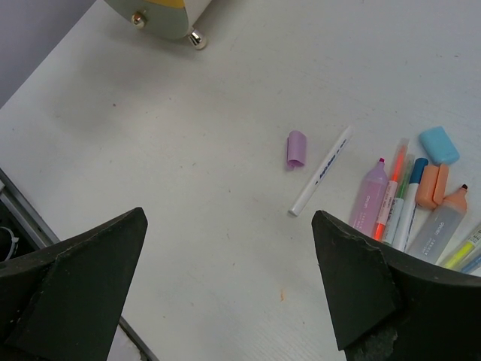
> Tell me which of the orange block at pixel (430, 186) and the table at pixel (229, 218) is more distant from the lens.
the table
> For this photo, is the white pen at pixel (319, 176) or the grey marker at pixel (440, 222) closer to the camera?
the grey marker
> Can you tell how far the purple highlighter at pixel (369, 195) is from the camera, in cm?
roughly 30.7 centimeters
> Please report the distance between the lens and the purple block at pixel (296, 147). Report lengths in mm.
roughly 343 millimeters
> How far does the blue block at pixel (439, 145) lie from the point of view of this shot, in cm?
roughly 29.9 centimeters
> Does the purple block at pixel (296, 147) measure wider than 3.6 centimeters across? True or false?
false
